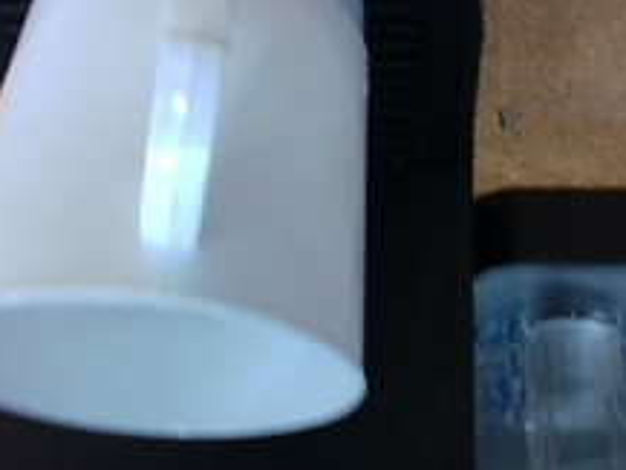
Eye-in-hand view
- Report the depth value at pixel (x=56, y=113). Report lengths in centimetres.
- 13.4 centimetres
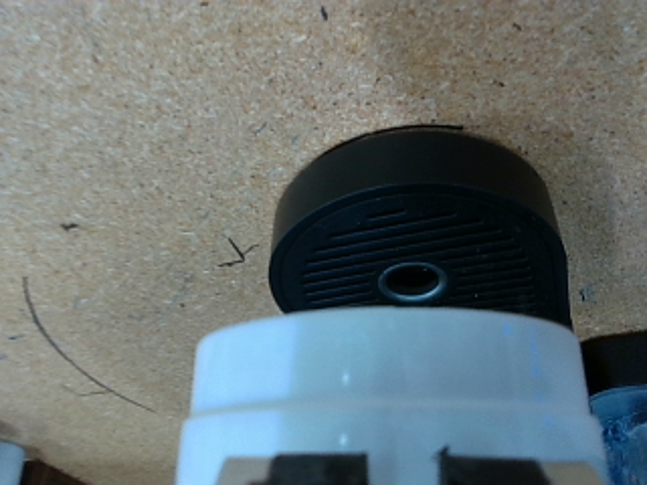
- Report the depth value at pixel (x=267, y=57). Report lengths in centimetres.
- 20.7 centimetres
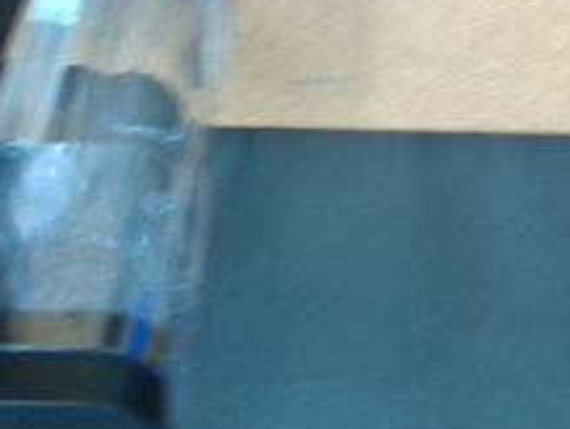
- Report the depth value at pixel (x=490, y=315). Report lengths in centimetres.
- 48.1 centimetres
